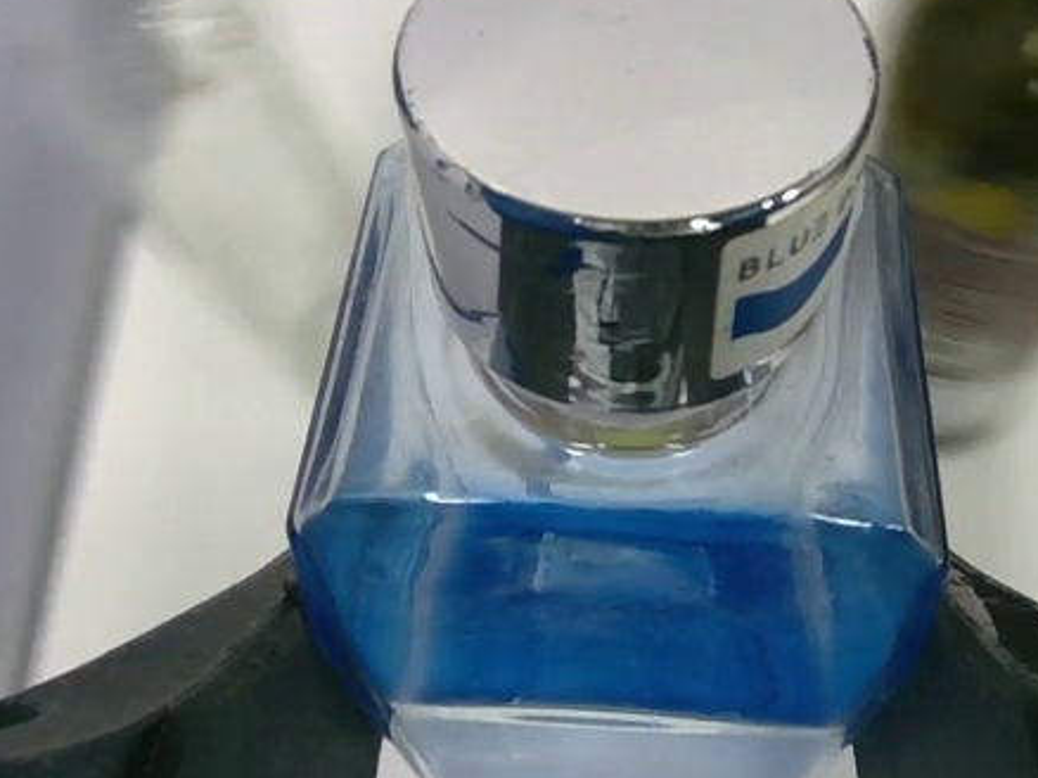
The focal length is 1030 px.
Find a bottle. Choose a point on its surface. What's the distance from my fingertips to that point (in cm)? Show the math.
Where the fingertips would meet: at (619, 513), depth ~ 14.9 cm
Bottle: at (619, 518), depth ~ 8.5 cm
Forward = object depth - fingertip depth = 8.5 - 14.9 = -6.4 cm
Right of the fingertips ~ 0.1 cm
Down from the fingertips ~ -0.8 cm
Total distance = sqrt(forward**2 + right**2 + down**2) = sqrt((-6.4)**2 + 0.1**2 + (-0.8)**2) = 6.5 cm
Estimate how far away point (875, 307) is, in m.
0.10
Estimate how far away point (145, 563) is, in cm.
39.9
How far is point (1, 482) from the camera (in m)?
0.44
